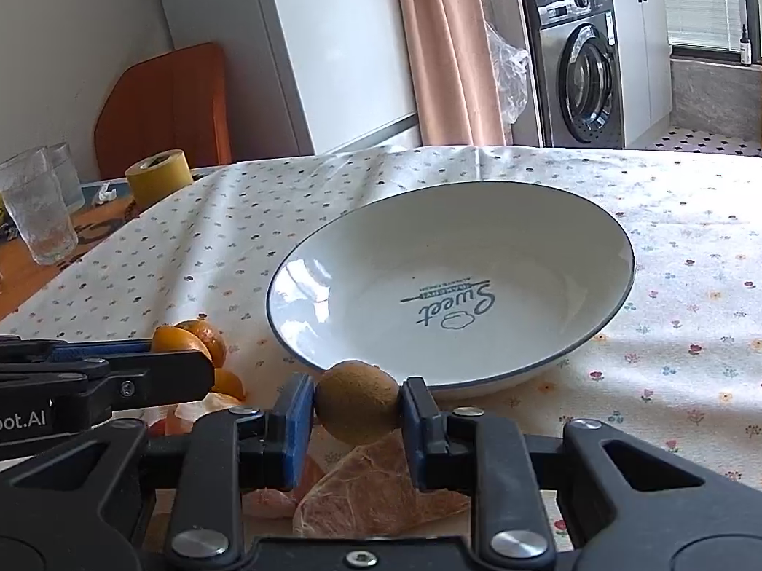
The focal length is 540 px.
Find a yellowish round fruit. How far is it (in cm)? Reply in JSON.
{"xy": [354, 401], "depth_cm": 13.2}
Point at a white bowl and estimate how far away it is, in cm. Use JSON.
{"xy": [463, 286], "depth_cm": 32.8}
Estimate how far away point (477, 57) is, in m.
1.29
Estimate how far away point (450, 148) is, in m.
0.56
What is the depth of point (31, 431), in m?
0.11
